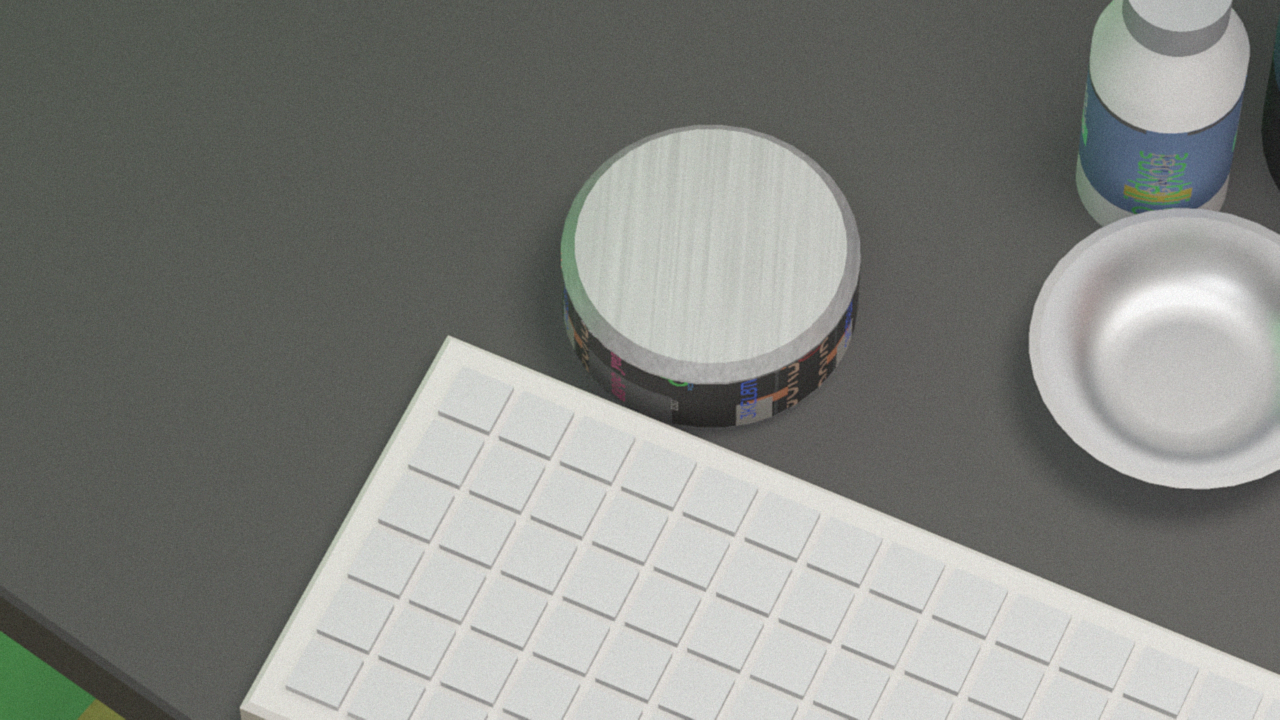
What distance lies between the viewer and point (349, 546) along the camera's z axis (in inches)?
61.70

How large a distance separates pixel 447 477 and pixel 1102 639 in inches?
7.41

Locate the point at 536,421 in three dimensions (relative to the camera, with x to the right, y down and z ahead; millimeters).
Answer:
(-29, 17, 1583)

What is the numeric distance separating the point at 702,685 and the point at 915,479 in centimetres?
9.7

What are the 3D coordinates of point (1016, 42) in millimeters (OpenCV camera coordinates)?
(111, -94, 1665)

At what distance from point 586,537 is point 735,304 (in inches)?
3.08

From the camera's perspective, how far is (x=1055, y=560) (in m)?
1.580

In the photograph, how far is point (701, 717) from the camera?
1.537 m

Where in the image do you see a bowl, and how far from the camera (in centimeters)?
(1167, 347), 160.9 centimeters

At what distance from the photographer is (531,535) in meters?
1.565

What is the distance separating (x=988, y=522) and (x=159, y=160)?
0.267 meters

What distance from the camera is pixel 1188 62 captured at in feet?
5.117

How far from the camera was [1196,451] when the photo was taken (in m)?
1.592

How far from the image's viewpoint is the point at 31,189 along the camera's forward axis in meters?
1.641

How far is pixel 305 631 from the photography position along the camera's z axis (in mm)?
1554
